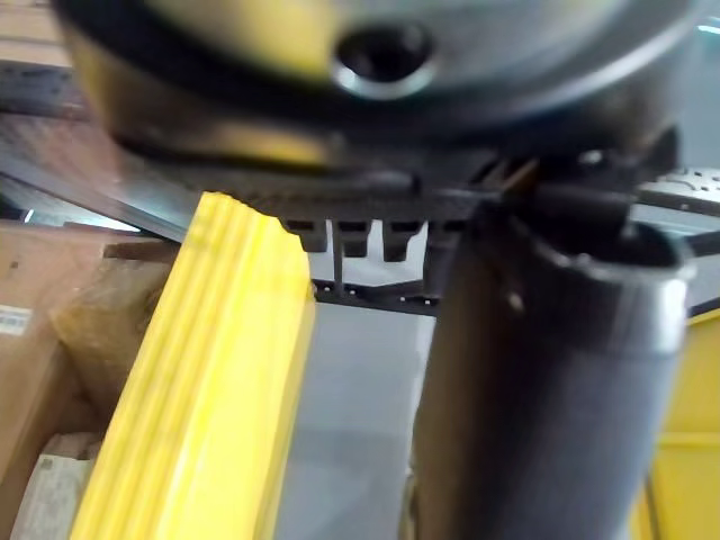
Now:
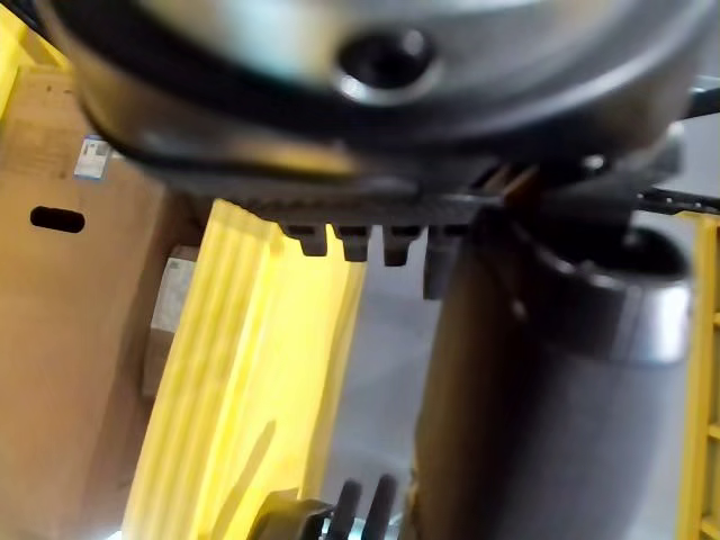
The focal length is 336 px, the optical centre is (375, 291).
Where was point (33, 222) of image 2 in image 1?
out of view
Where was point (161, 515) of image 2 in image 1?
out of view
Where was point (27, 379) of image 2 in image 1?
out of view
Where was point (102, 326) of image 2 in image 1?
out of view
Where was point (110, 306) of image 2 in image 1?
out of view
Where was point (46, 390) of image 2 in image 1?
out of view
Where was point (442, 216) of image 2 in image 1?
on the gripper
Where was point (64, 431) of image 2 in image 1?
out of view
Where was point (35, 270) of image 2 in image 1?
out of view
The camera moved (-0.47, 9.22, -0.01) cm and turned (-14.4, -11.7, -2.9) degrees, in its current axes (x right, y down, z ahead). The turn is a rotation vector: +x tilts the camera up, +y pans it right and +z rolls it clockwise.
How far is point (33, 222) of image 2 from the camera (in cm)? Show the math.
Same point in image 1: out of view, so can't triangulate
Depth by eye ~ 47.4 cm
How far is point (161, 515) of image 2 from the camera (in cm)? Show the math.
Same point in image 1: out of view, so can't triangulate
Depth by eye ~ 20.6 cm
